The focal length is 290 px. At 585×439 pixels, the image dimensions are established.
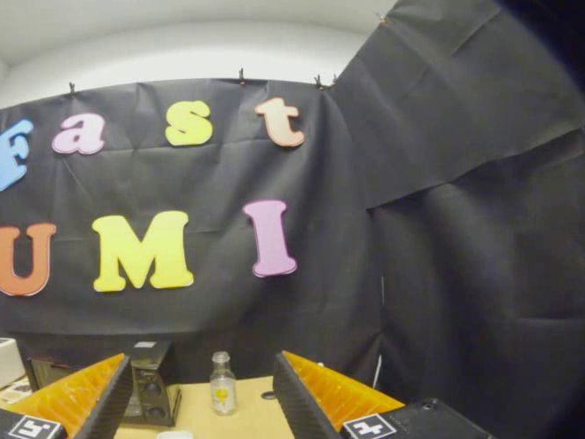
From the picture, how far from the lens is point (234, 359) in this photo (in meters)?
0.888

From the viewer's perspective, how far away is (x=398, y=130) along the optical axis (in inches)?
40.22

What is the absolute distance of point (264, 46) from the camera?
1.768 meters

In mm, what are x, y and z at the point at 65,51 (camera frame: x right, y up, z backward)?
(-1612, 1675, -1366)

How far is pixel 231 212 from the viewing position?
1050 mm

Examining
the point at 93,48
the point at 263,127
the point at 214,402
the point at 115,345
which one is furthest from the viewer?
the point at 93,48

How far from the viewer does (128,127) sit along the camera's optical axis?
3.310 ft

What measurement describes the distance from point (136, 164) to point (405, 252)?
1106 millimetres

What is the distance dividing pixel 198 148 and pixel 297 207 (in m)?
0.482

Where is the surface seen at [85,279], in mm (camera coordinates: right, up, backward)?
(-708, -234, -774)

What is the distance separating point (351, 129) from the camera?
51.31 inches

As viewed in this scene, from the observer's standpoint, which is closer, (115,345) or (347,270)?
(115,345)

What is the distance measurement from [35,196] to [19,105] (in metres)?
0.649

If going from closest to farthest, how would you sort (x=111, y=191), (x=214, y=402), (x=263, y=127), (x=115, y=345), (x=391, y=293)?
1. (x=214, y=402)
2. (x=115, y=345)
3. (x=111, y=191)
4. (x=391, y=293)
5. (x=263, y=127)

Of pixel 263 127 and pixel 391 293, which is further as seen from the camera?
pixel 263 127

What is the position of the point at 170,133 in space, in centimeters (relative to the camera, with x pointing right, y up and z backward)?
(-48.3, 42.5, -107.0)

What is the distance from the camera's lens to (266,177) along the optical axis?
1.150 meters

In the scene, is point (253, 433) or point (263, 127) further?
point (263, 127)

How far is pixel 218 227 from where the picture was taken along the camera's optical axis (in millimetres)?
1016

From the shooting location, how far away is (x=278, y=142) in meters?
1.209

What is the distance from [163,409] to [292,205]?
90.5 cm

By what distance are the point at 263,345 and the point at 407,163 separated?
921 millimetres

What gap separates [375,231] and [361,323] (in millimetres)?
426
